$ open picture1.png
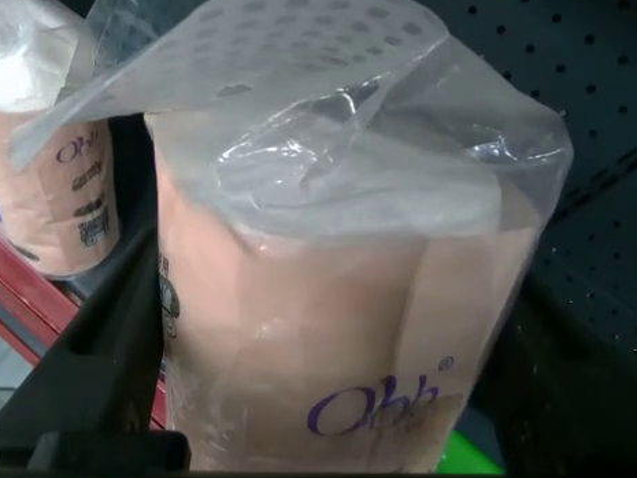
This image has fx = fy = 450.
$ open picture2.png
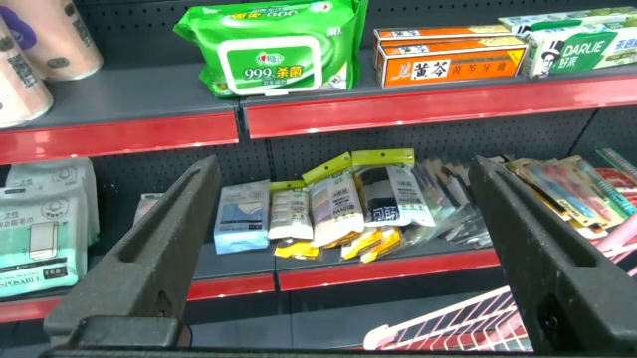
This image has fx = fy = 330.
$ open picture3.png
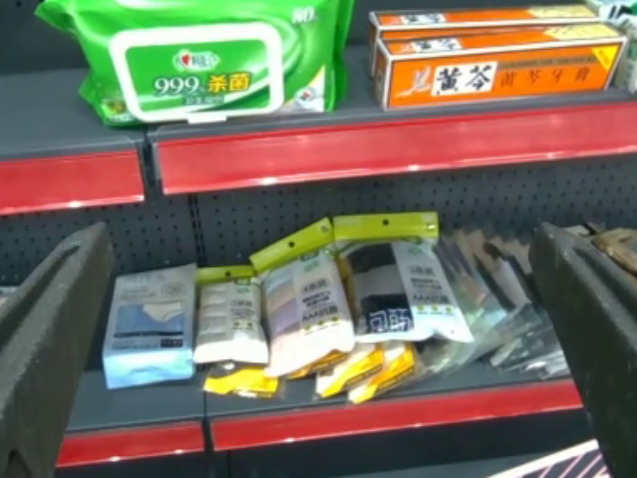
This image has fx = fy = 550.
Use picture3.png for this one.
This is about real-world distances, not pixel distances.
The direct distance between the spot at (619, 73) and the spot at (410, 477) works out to 33.5 inches.
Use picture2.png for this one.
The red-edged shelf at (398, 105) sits 17.3 inches from the camera.
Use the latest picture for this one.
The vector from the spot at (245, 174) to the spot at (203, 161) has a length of 1.3 inches.
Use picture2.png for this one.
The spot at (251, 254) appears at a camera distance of 29.6 inches.
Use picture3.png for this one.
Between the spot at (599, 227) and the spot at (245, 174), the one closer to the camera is the spot at (245, 174).
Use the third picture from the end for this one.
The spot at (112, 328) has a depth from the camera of 3.3 inches.
